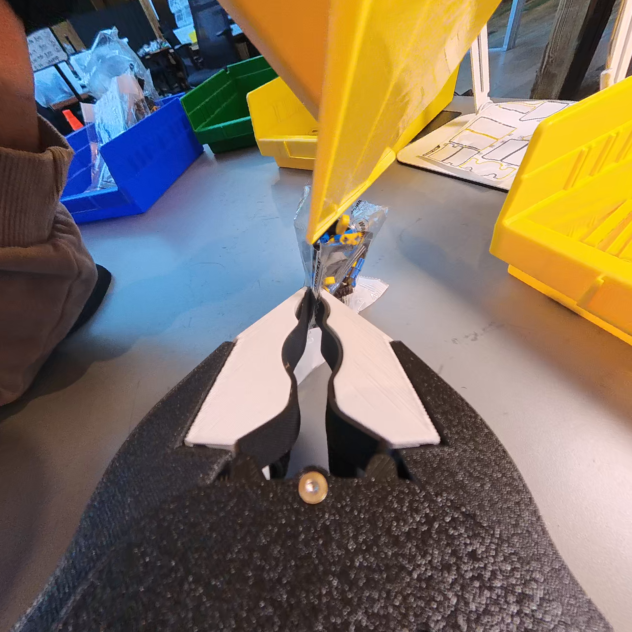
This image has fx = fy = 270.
Find the difference in distance from the camera, the green bin at (x=222, y=109) versus the blue bin at (x=143, y=160). Answer in mm. Answer in JSON.
Answer:
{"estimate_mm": 174}
Is the gap between the camera and the brown sleeve at (x=31, y=260) smaller than 81 millimeters? Answer in JSON.
Answer:
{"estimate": false}
Where along the depth axis is the grey table at (x=212, y=239), counting from the camera, in mm? Answer in JSON.
Answer:
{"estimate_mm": 351}
How far off is the printed sheet at (x=479, y=143) from whoever took this picture, in mm? Answer in JSON.
Answer:
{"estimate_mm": 322}
